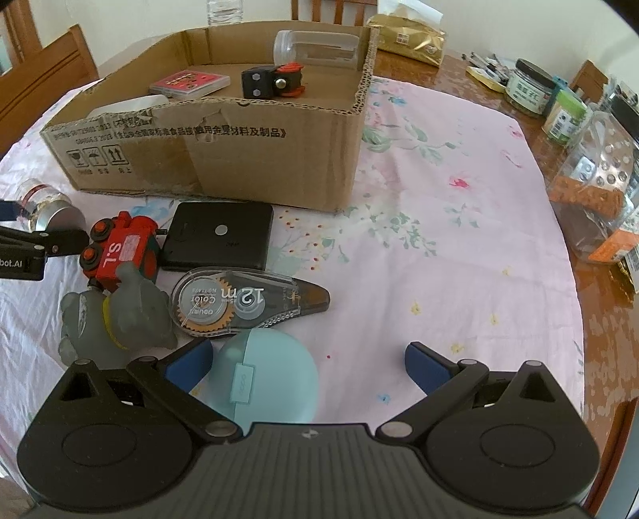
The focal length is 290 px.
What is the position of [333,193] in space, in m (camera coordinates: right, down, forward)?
(0.014, -0.047, 0.170)

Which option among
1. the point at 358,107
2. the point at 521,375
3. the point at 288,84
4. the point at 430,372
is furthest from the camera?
the point at 288,84

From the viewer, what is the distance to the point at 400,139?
0.787 ft

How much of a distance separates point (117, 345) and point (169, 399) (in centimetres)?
8.3

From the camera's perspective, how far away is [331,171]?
6.09 inches

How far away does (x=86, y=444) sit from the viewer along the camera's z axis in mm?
40

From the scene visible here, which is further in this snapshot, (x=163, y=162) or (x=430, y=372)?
(x=163, y=162)

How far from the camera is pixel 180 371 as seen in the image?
0.324 ft

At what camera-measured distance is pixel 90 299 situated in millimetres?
121

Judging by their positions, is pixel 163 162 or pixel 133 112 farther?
pixel 163 162

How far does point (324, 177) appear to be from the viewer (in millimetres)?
160

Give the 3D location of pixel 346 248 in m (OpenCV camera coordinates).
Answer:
(0.022, -0.016, 0.181)

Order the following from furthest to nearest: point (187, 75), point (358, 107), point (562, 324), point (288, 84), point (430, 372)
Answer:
1. point (187, 75)
2. point (288, 84)
3. point (562, 324)
4. point (358, 107)
5. point (430, 372)

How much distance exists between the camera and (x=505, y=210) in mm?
205

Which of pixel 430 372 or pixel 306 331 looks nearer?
pixel 430 372

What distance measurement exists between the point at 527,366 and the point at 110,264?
0.650 feet

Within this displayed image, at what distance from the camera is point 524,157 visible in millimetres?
248

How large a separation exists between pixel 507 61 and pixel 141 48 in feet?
4.268

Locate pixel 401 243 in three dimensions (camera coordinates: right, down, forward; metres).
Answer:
(0.059, -0.020, 0.184)

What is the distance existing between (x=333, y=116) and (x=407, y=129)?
6.47 inches

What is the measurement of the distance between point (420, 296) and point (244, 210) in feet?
0.396

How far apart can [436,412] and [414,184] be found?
188 millimetres

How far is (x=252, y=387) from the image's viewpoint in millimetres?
112
